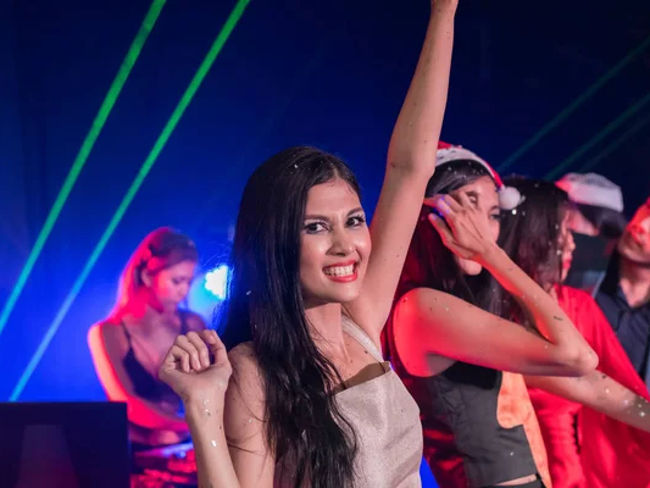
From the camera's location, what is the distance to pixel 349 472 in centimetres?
141

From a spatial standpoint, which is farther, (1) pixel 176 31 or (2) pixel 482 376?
(1) pixel 176 31

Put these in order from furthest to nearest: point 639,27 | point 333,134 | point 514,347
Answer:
point 639,27
point 333,134
point 514,347

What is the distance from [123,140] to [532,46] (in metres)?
1.94

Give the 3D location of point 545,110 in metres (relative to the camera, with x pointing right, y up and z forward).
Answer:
(1.03, 0.62, 4.08)

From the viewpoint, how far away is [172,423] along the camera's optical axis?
11.0ft

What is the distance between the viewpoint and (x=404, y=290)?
7.14 ft

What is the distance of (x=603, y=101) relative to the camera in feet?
13.9

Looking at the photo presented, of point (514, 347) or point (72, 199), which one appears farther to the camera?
point (72, 199)

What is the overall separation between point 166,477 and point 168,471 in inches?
1.0

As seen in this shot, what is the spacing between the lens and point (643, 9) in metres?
4.27

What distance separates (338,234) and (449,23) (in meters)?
0.62

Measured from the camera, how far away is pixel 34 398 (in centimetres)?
316

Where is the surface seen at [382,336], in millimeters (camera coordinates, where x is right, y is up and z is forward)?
(150, -241, 2294)

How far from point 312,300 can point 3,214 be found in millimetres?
1845

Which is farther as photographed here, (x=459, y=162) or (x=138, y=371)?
(x=138, y=371)

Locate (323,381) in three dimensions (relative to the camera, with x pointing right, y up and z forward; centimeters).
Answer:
(0, -23, 146)

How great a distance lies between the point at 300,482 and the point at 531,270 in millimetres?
1596

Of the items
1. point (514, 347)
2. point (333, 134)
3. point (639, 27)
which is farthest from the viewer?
point (639, 27)

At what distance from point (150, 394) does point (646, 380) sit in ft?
6.27

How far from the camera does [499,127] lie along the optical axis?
396 cm

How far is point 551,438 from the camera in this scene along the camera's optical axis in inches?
112

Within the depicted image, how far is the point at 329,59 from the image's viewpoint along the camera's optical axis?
139 inches
